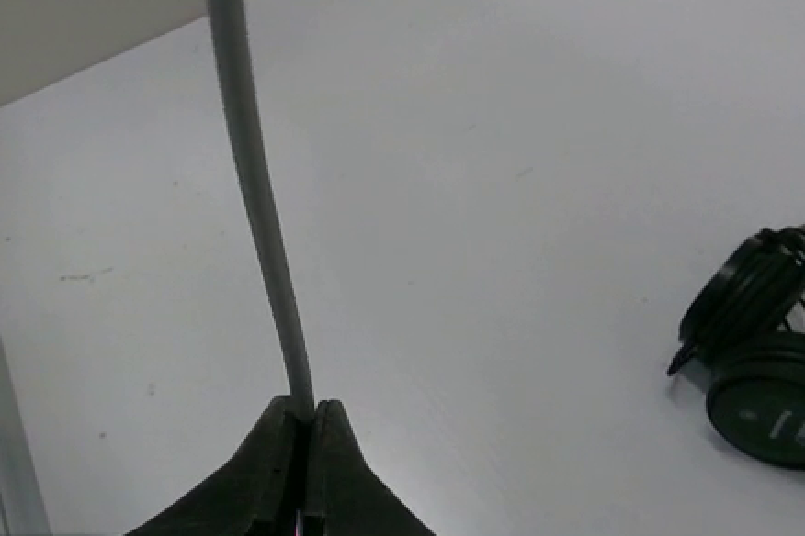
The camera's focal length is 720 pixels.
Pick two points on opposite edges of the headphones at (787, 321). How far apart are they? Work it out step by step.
Actual size ≈ 12.4 cm
Edge pixels: (787, 228), (787, 467)
Size in pixels = 467 − 228 = 239 px
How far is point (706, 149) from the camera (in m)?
0.493
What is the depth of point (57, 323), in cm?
50.6
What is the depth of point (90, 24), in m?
0.668
